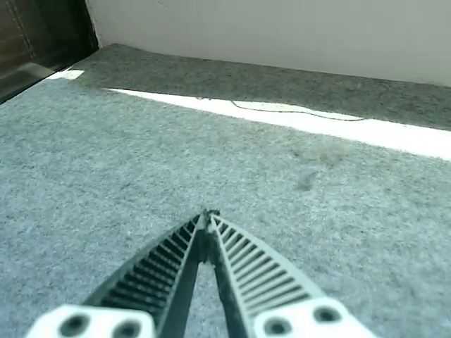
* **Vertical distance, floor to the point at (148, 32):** 3 centimetres
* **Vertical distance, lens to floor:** 20 centimetres
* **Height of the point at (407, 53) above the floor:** 3 centimetres
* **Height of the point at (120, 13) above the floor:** 6 centimetres
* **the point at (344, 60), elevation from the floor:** 2 centimetres
